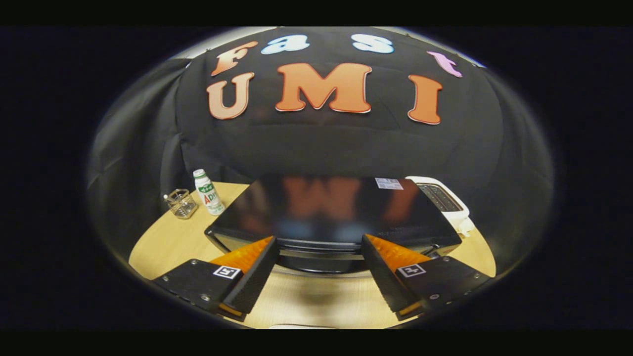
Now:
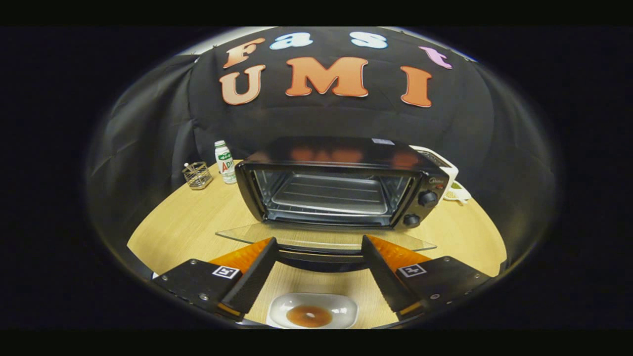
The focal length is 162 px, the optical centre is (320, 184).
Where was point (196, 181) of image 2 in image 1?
[180, 209]
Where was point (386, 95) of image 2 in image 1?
[391, 111]
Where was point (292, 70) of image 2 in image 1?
[283, 79]
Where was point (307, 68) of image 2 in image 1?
[301, 77]
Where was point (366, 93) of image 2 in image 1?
[368, 108]
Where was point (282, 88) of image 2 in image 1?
[272, 101]
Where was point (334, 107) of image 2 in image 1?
[331, 125]
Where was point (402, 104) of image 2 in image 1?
[409, 121]
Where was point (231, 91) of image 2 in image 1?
[217, 103]
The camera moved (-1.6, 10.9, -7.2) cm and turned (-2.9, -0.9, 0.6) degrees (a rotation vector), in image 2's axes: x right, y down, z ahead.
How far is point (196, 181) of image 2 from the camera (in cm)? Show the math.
In image 1: (180, 209)
Lens distortion: too large to triangulate
Depth: about 50.1 cm
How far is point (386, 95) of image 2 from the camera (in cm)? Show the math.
In image 1: (391, 111)
Lens distortion: too large to triangulate
Depth: about 62.6 cm
